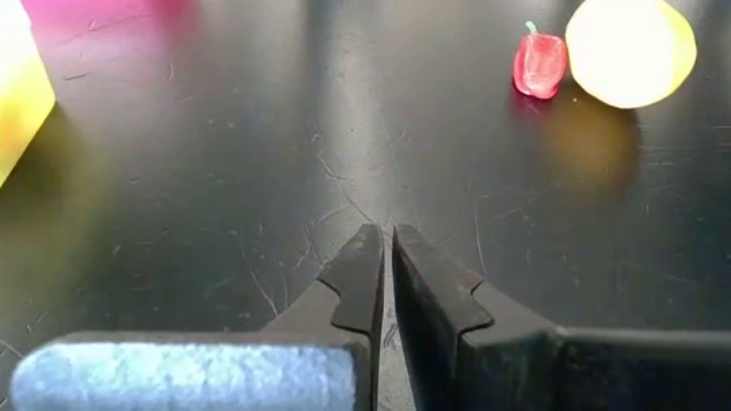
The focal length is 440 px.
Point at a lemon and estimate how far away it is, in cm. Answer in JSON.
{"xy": [628, 35], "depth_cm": 21.7}
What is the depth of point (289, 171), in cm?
21.3
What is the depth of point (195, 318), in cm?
16.1
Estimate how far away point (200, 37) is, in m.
0.31
